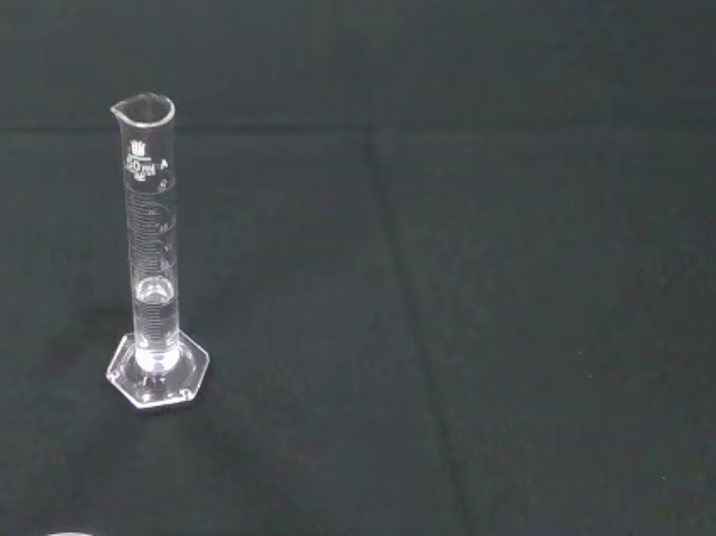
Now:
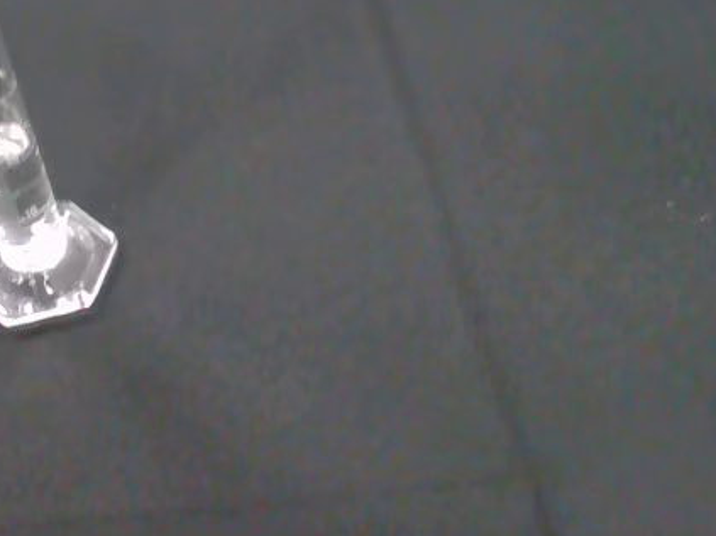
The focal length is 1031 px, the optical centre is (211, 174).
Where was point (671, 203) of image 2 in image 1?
[567, 365]
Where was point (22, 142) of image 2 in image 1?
[169, 289]
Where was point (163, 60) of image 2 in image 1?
[233, 230]
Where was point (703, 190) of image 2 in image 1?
[588, 358]
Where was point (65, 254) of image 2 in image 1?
[176, 363]
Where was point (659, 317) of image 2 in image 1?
[554, 437]
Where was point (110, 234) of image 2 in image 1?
[206, 353]
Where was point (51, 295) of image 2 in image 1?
[166, 389]
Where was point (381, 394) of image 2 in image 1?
[380, 472]
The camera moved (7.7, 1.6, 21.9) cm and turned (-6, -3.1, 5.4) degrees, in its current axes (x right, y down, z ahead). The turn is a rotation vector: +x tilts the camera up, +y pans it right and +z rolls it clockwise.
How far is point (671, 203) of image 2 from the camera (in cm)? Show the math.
Match in image 1: (567, 365)
Lens distortion: small
Corrected for the turn = (567, 365) rotated by (6, 3.1, -5.4) degrees = (637, 221)
Shift in x = 637 - 671 = -34 px
Pixels from centre = 637 - 211 = 426 px
Depth = (focal length × move right - pixels from centre × move ahead) / shift = (1031 × 7.7 - 426 × 21.9) / (-34) = (7938.7 - 9329.4) / (-34) = -1390.7 / (-34) = 40.9 cm
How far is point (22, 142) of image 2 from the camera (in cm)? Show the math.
Match in image 1: (169, 289)
Lens distortion: small
Corrected for the turn = (169, 289) rotated by (6, 3.1, -5.4) degrees = (231, 181)
Shift in x = 231 - 22 = 209 px
Pixels from centre = 231 - 211 = 20 px
Depth = (focal length × move right - pixels from centre × move ahead) / shift = (1031 × 7.7 - 20 × 21.9) / 209 = (7938.7 - 438) / 209 = 7500.7 / 209 = 35.9 cm
